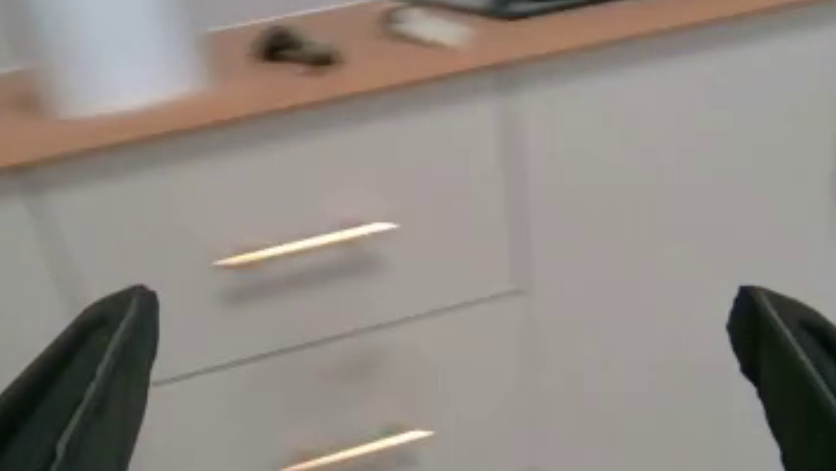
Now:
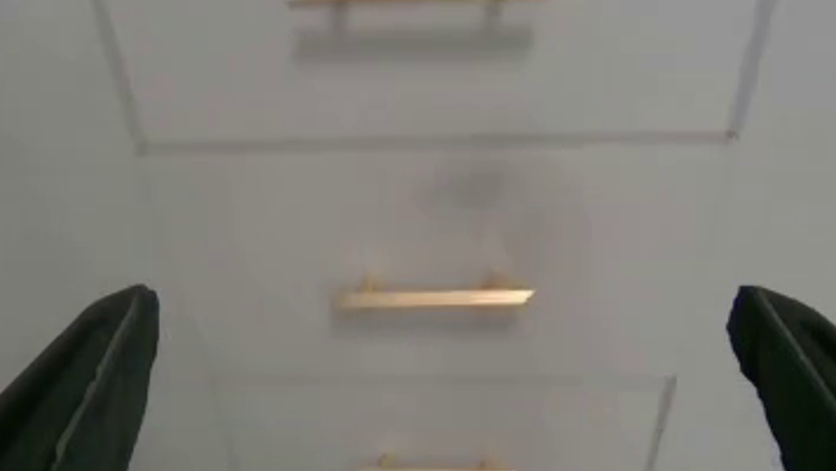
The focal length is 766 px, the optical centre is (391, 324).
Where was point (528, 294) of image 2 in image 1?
[421, 433]
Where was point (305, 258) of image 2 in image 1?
[252, 450]
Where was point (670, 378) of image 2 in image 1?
[534, 468]
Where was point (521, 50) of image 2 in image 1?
[377, 270]
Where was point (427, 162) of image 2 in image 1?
[330, 357]
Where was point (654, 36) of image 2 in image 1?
[456, 244]
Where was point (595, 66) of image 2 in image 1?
[426, 270]
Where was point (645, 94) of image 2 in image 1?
[461, 280]
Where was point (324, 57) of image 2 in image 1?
[248, 303]
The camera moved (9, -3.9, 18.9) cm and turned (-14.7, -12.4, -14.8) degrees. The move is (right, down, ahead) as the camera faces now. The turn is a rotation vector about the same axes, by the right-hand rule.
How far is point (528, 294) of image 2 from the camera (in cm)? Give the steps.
Match in image 1: (421, 433)
Lens distortion: small
Without the rotation = (421, 433) rotated by (14.7, 12.4, 14.8) degrees = (585, 263)
Parallax in x = 585 - 528 = 57 px
Pixels from centre = 585 - 391 = 194 px
Depth = (focal length · move right - pixels from centre · move ahead) / parallax = (766 · 9 - 194 · 18.9) / 57 = (6894 - 3666.6) / 57 = 3227.4 / 57 = 56.6 cm
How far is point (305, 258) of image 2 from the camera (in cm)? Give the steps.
Match in image 1: (252, 450)
Lens distortion: small
Without the rotation = (252, 450) rotated by (14.7, 12.4, 14.8) degrees = (417, 235)
Parallax in x = 417 - 305 = 112 px
Pixels from centre = 417 - 391 = 26 px
Depth = (focal length · move right - pixels from centre · move ahead) / parallax = (766 · 9 - 26 · 18.9) / 112 = (6894 - 491.4) / 112 = 6402.6 / 112 = 57.2 cm
